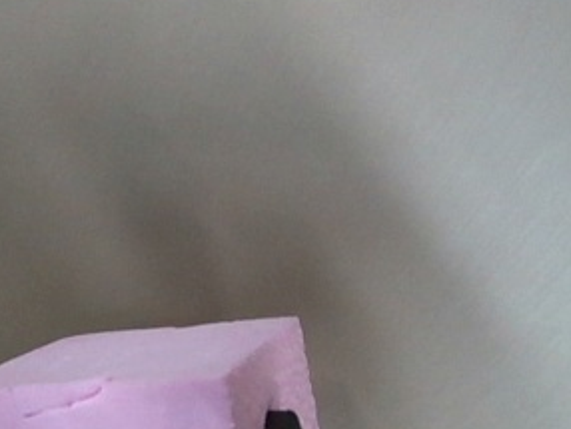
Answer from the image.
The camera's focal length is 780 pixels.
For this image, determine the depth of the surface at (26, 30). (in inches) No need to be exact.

about 9 inches

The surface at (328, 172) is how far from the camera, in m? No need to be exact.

about 0.21 meters

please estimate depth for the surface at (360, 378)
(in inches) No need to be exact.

about 8 inches

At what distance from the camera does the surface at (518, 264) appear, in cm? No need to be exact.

about 21 centimeters

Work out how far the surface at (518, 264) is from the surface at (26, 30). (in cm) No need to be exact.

about 15 centimeters

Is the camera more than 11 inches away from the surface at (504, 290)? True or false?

false

